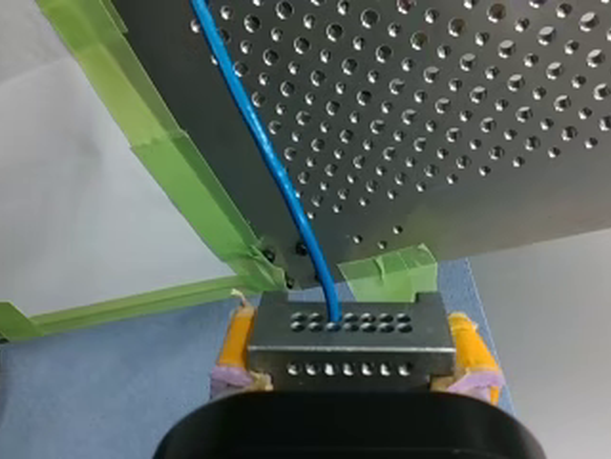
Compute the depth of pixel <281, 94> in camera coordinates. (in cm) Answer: 34.0 cm
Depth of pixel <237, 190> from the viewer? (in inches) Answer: 15.6 in
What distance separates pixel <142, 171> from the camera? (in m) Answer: 0.403 m
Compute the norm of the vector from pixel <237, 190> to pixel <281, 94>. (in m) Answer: 0.084 m
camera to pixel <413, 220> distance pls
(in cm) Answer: 38.3 cm
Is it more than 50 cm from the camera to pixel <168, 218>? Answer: no
